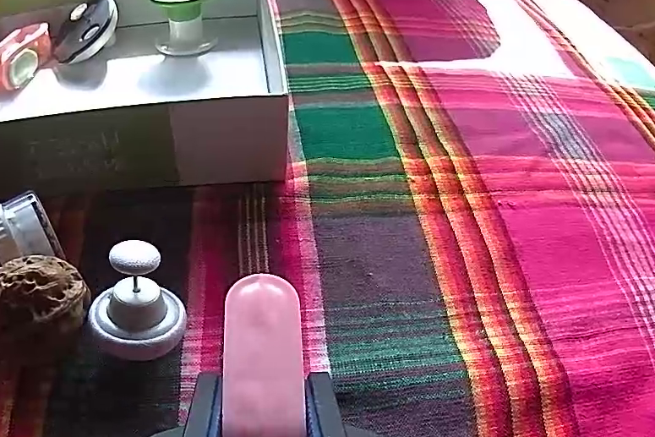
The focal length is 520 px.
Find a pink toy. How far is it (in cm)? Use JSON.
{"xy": [262, 317], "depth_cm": 12.1}
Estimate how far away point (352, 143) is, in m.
0.198
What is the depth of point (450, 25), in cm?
27.6
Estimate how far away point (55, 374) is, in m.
0.136
